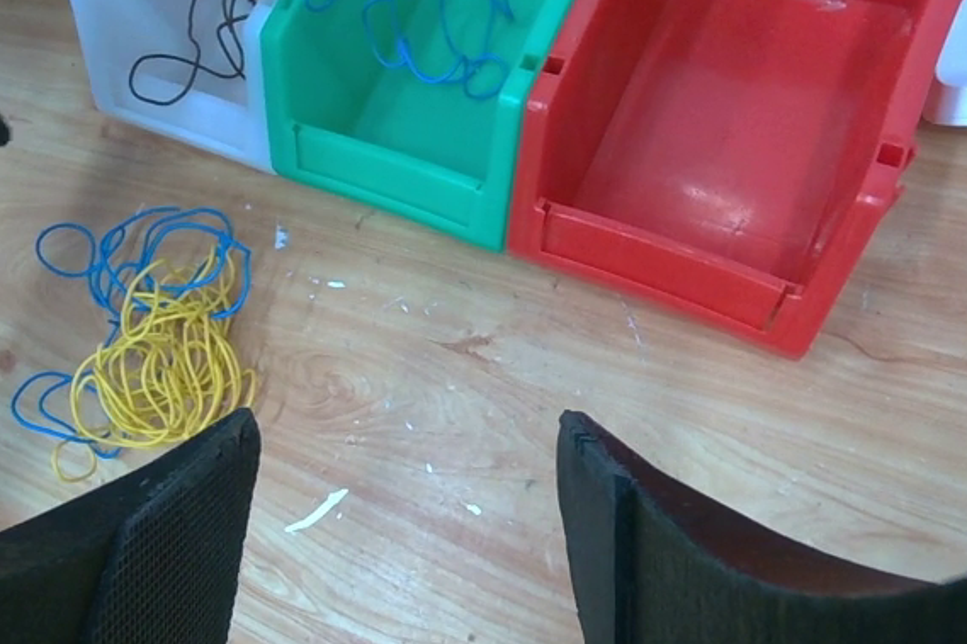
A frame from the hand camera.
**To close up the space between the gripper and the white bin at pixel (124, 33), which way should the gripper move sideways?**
Left.

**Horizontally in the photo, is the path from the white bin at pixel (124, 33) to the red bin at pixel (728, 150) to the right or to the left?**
Right.

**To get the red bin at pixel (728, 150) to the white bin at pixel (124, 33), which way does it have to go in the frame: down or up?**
Up.

